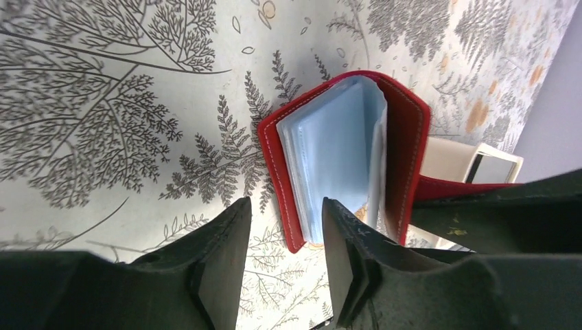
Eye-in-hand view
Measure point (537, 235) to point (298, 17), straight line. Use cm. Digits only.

15.7

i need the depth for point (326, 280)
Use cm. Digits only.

26.7

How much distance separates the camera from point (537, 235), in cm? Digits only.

13.8

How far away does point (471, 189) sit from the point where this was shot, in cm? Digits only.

15.0

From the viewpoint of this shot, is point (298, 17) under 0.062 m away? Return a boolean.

False

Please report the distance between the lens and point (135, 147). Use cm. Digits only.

11.9

